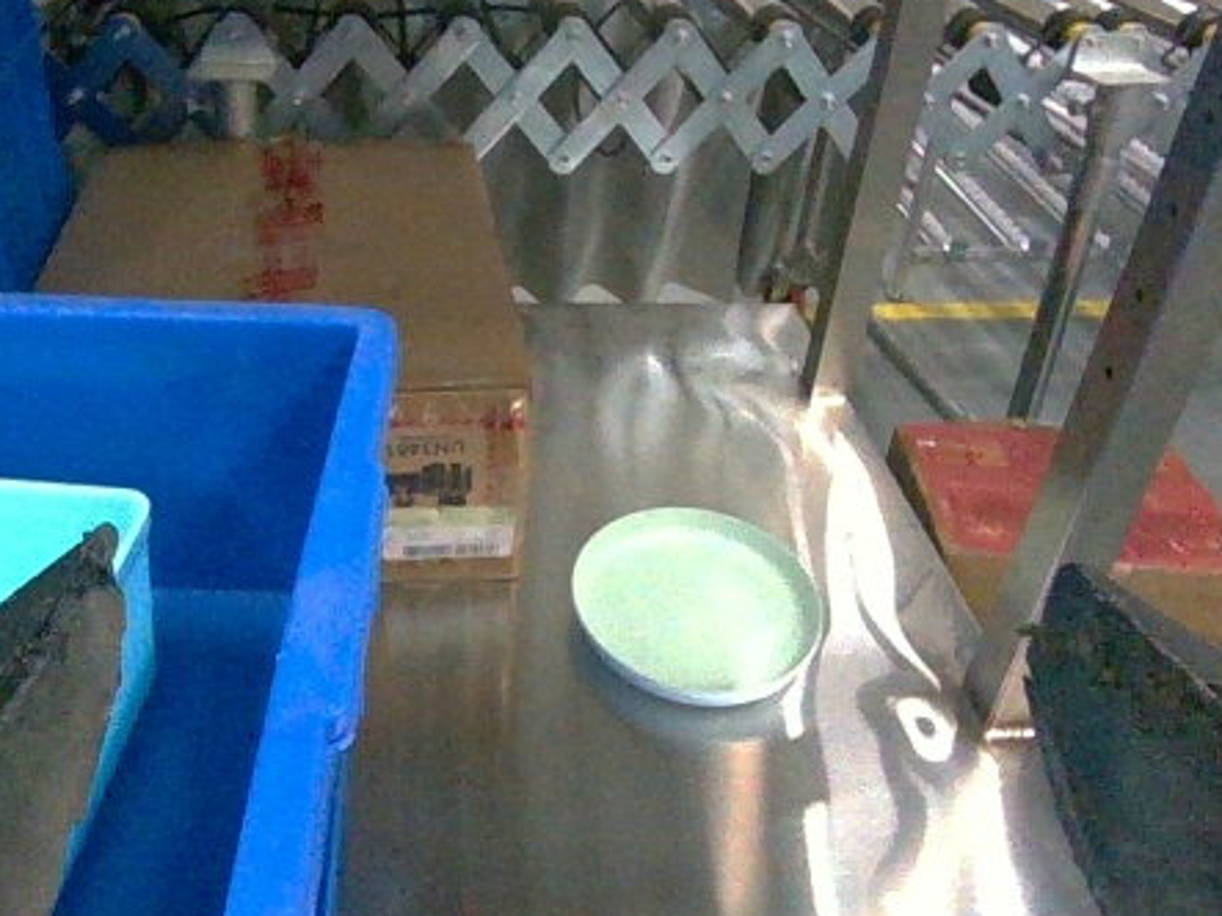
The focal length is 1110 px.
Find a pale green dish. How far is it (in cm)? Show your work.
Pixel: (699, 608)
Endpoints: (575, 566), (816, 646)
Apparent size = sqrt((816 - 575)^2 + (646 - 566)^2) = 254 px
True size: about 18.4 cm
Distance from the camera = focal length * true size / apparent size = 1110 * 18.4 / 254 = 80.4 cm
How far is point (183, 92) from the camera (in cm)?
111.3
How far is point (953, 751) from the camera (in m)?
0.740
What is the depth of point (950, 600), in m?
0.858
